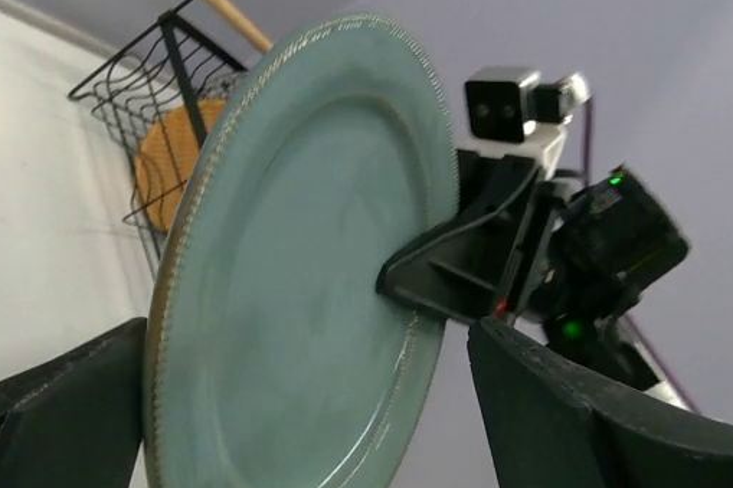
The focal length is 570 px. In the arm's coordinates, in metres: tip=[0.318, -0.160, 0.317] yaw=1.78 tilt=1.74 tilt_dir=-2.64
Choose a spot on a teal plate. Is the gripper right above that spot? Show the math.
Teal plate: pixel (288, 374)
Where the gripper would land: (210, 368)
Offset right in the picture ~ 0.043 m
Offset up in the picture ~ 0.041 m
Picture right, in the arm's axes = (cos(yaw), sin(yaw)) = (cos(1.78), sin(1.78)) = (-0.208, 0.978)
Picture up, in the arm's axes = (-sin(yaw), cos(yaw)) = (-0.978, -0.208)
Move = offset right * picture right + offset up * picture up = 0.043 * (-0.208, 0.978) + 0.041 * (-0.978, -0.208) = (-0.049, 0.034) m
New position = tip + move = (0.318, -0.160) + (-0.049, 0.034) = (0.269, -0.126) m
Distance to move = sqrt((-0.049)**2 + 0.034**2) = 0.060 m
Lined up (within 0.02 m)? 0.060 >= 0.02, so no
